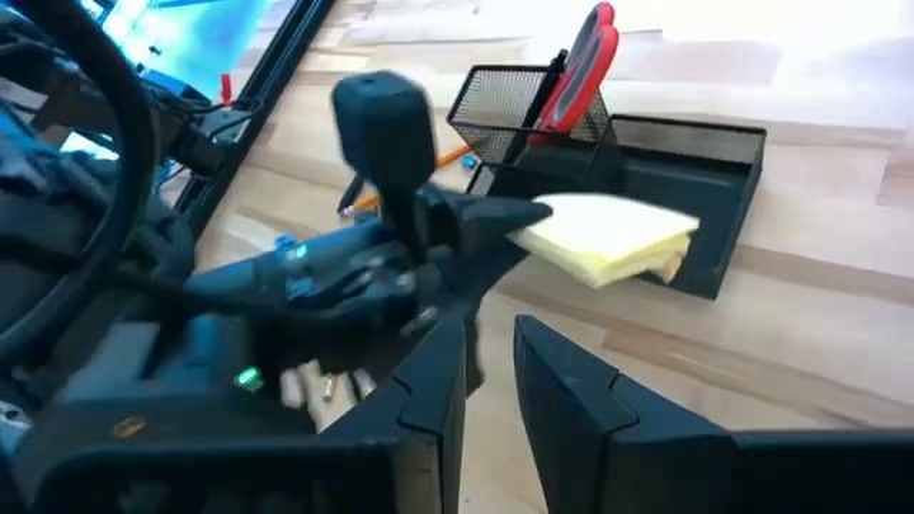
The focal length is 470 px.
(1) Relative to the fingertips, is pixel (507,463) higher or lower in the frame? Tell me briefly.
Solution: Pixel (507,463) is lower in the frame.
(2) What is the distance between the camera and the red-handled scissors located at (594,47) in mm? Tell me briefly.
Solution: Somewhere near 279 millimeters.
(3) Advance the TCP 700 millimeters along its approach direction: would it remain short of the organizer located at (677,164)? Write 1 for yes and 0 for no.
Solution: 0
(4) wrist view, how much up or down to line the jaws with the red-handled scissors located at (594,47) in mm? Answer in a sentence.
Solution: The red-handled scissors located at (594,47) are 75 millimeters up.
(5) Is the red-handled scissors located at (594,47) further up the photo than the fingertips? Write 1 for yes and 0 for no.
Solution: 1.
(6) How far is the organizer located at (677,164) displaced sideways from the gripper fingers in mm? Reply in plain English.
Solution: Roughly 164 millimeters to the right for the organizer located at (677,164).
